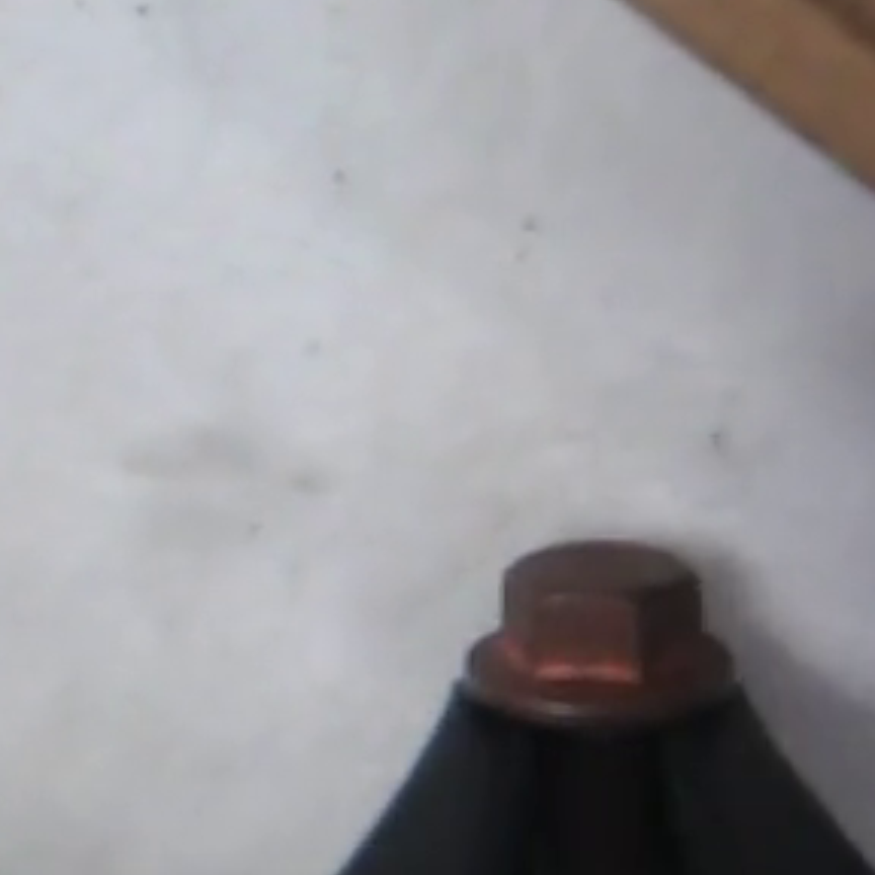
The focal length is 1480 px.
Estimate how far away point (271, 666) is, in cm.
13.0
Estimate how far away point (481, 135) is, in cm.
12.2
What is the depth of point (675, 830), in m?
0.10
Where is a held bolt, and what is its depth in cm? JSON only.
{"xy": [597, 630], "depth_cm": 11.2}
